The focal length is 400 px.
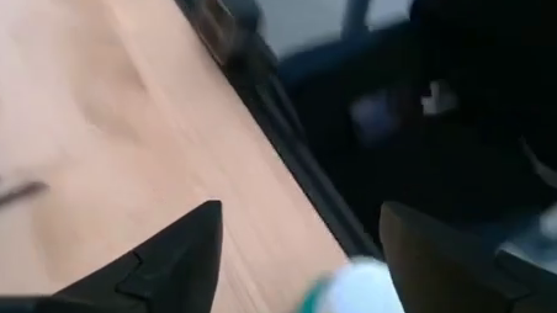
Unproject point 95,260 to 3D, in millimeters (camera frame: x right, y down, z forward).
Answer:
(-99, 56, 213)

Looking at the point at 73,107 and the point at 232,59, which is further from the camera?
the point at 232,59

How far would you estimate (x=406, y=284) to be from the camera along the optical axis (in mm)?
92

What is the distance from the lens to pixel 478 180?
1.767 feet

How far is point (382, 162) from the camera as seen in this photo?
54.1 cm

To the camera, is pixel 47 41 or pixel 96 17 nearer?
pixel 47 41

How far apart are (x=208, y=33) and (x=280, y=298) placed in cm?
19.5

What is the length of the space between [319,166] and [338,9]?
1715mm

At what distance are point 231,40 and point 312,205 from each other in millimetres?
127

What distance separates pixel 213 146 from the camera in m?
0.27

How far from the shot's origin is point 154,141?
263 mm

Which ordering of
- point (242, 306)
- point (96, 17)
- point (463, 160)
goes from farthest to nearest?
point (463, 160) → point (96, 17) → point (242, 306)

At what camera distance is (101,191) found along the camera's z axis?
0.772ft

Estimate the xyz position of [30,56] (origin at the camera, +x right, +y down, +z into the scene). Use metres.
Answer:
(-0.179, -0.072, 0.279)

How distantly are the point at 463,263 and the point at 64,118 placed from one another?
0.847 ft

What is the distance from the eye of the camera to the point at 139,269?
68 millimetres

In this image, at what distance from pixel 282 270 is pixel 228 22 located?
6.59 inches

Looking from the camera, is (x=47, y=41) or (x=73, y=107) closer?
(x=73, y=107)

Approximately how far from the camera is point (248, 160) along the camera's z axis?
0.886 feet

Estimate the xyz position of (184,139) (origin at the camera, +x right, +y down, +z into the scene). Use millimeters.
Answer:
(-64, -11, 269)

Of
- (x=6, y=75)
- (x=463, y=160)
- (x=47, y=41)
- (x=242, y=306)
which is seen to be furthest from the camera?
(x=463, y=160)

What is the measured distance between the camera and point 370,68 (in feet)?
2.05

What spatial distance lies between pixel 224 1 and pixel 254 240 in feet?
0.53
